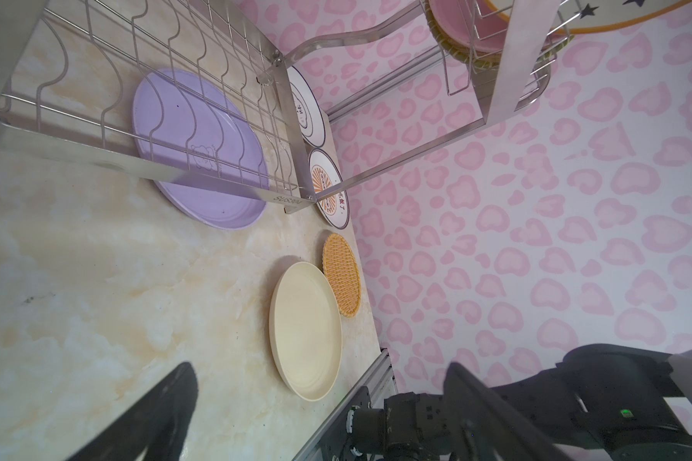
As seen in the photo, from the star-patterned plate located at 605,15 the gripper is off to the left.
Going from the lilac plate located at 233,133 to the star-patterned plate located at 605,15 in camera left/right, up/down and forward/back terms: 37.8 cm to the right, 3.9 cm up and 16.3 cm back.
